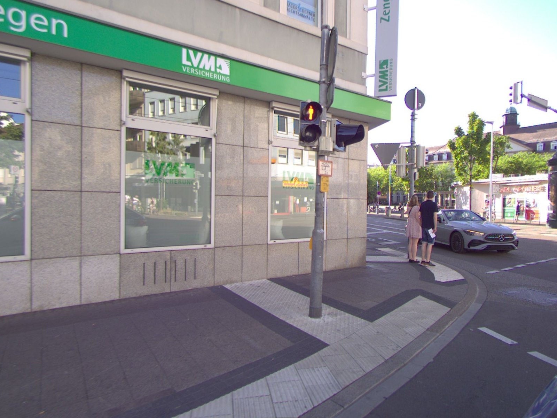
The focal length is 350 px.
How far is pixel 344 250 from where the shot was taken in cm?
768

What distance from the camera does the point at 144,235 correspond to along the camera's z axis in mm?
5372

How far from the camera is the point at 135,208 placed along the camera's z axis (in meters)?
5.29

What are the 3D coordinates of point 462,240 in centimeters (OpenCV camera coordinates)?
(587, 98, 1085)

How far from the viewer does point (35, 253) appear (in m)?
4.60

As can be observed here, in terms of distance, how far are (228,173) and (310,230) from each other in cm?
226

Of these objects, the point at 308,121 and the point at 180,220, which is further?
the point at 180,220

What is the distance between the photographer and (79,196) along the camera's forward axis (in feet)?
15.9

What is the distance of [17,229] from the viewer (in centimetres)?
452

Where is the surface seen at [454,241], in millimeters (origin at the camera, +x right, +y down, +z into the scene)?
(5829, 1046, 11286)

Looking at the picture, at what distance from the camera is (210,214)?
5978 millimetres

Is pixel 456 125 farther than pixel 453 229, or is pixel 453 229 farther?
pixel 456 125

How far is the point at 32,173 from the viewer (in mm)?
4553

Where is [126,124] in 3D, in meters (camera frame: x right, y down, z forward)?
(-2.24, -1.20, 5.16)

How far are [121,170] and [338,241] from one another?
14.9 feet

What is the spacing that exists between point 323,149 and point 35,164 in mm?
3749

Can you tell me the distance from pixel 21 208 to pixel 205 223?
2.49 metres

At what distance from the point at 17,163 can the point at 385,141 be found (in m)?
8.20

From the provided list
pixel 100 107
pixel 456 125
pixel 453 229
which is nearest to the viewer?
pixel 100 107

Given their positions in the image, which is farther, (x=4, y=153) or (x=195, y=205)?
(x=195, y=205)

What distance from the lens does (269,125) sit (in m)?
6.52

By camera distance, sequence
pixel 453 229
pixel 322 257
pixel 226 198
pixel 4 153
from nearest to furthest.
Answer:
pixel 4 153, pixel 226 198, pixel 322 257, pixel 453 229

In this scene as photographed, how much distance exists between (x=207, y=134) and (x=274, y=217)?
78.2 inches
